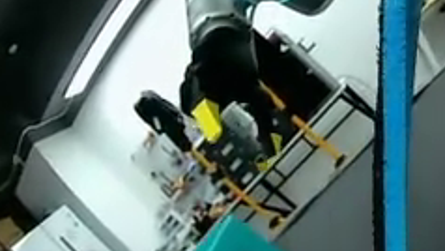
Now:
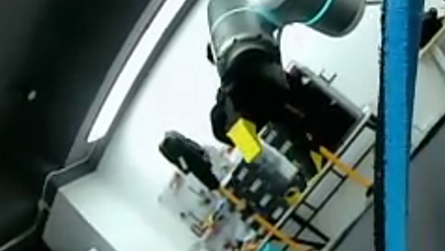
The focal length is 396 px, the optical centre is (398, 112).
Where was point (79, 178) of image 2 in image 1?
[54, 134]
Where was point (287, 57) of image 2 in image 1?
[266, 25]
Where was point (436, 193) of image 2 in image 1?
hidden
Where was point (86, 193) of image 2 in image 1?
[61, 149]
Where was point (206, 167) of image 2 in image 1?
[179, 128]
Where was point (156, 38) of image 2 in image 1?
out of view
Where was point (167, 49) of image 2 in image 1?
[148, 9]
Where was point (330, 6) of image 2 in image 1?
out of view
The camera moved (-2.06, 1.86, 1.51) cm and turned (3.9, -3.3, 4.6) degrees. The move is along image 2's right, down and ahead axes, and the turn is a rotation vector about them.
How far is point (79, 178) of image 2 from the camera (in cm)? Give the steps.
Same point in image 1: (54, 134)
Lens distortion: too large to triangulate
Depth ≈ 288.2 cm
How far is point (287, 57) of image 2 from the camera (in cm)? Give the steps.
Same point in image 1: (266, 25)
Lens distortion: too large to triangulate
Depth ≈ 309.3 cm
